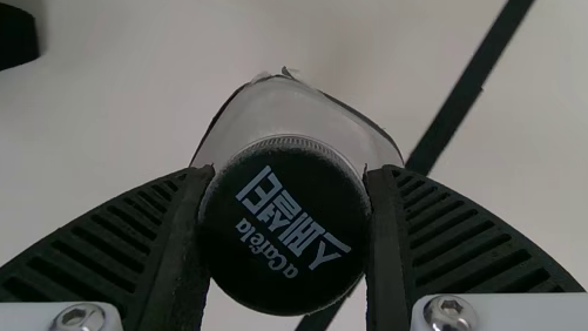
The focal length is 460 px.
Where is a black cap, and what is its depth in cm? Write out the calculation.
Position in the image: (284, 213)
Edges: (284, 136), (284, 313)
Apparent size = 313 - 136 = 177 px
Physical size ≈ 4.0 cm
Depth = focal length · physical size / apparent size = 460 · 4.0 / 177 = 10.4 cm
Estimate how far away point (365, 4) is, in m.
0.338
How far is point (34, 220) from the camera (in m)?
0.307
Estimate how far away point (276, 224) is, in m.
0.098
